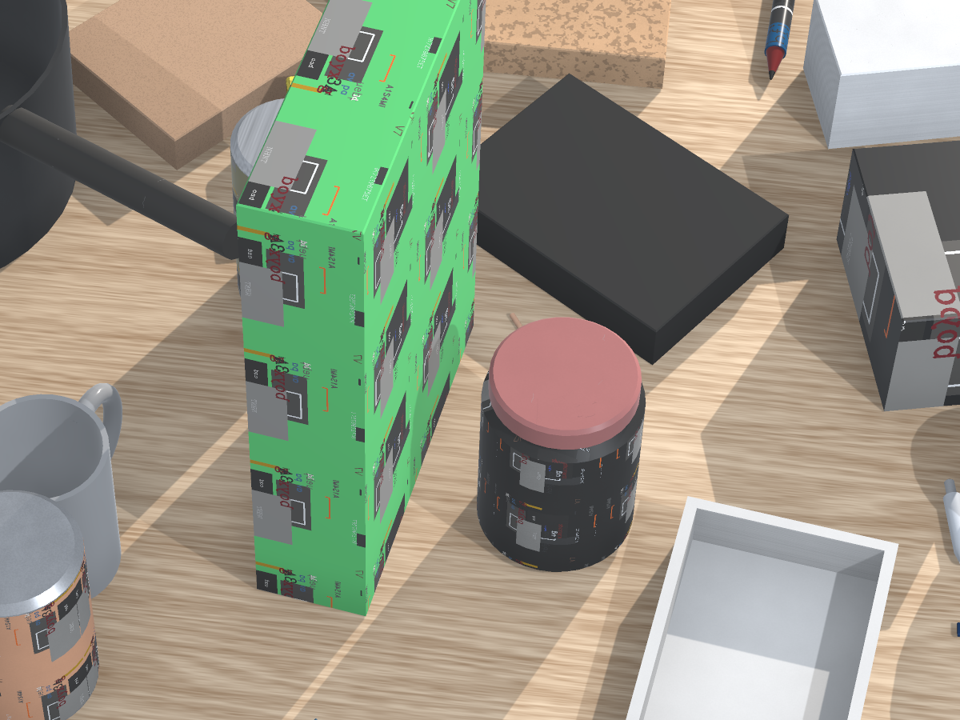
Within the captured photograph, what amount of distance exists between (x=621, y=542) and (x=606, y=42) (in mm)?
351

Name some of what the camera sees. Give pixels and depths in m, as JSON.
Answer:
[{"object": "box", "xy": [189, 66], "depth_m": 1.751}]

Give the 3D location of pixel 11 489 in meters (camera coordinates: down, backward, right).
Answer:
(0.067, -1.552, -0.243)

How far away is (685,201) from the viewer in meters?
1.688

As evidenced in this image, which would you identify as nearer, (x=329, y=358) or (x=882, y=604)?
(x=329, y=358)

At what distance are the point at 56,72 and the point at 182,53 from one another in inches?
5.49

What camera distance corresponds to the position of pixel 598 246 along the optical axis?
65.55 inches

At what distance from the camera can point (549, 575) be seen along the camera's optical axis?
1559 millimetres

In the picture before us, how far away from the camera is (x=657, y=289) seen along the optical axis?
164.6cm

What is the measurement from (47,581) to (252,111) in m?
0.309

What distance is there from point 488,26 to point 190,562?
40.5cm

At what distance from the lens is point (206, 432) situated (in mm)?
1613

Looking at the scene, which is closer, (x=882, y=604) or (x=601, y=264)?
(x=882, y=604)

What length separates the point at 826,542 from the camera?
1545 millimetres

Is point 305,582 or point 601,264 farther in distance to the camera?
point 601,264

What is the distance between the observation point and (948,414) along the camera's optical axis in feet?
5.362

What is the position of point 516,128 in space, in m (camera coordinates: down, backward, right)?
(-0.133, -1.720, 0.021)

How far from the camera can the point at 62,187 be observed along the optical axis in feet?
5.570
